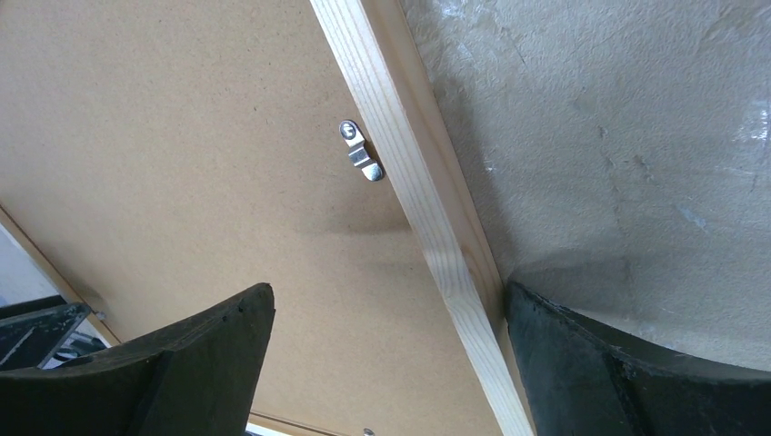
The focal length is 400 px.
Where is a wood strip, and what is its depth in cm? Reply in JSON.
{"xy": [365, 27], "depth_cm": 10.6}
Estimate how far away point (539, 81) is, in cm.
10.7
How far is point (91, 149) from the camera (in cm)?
23.9
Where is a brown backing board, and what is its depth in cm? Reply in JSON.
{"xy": [185, 193], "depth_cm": 21.4}
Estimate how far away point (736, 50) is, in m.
0.086
